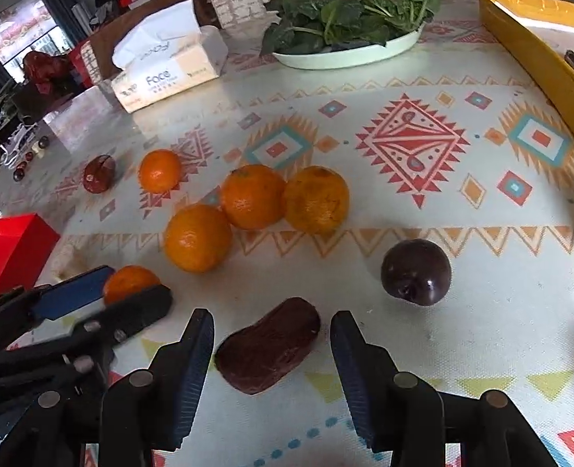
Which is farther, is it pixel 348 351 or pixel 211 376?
pixel 211 376

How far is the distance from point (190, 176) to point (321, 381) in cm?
17.7

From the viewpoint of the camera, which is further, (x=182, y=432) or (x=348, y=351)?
(x=348, y=351)

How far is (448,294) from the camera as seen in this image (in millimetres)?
124

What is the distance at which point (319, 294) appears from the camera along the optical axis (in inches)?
5.66

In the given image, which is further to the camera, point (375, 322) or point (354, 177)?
point (354, 177)

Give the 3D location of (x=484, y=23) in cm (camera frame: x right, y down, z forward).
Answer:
(23.7, -24.6, 26.4)

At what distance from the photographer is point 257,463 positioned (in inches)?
4.08

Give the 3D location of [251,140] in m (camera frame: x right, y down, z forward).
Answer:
(-0.027, -0.072, 0.238)

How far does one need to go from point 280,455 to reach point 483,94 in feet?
0.860

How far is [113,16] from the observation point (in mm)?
2043

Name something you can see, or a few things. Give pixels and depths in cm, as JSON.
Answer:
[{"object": "dark plum", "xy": [416, 272], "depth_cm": 11.3}, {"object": "patterned tablecloth", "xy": [411, 139], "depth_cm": 18.6}, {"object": "dark red date", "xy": [269, 344], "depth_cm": 11.0}]

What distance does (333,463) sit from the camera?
9.7 centimetres

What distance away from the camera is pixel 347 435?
0.102 metres

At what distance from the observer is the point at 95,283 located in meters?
0.162

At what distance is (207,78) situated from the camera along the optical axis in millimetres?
341

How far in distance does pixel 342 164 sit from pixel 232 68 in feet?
0.837

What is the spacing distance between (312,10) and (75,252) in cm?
31.1
